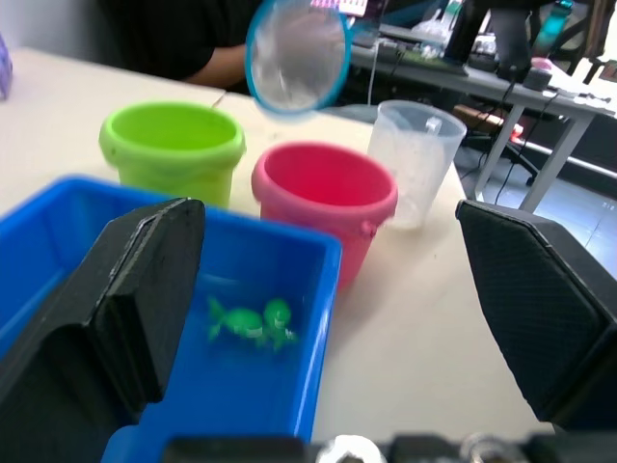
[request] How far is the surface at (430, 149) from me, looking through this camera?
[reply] 35.2 centimeters.
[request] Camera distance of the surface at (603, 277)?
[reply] 6.2 centimeters.
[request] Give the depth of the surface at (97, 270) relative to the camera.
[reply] 6.0 centimeters.
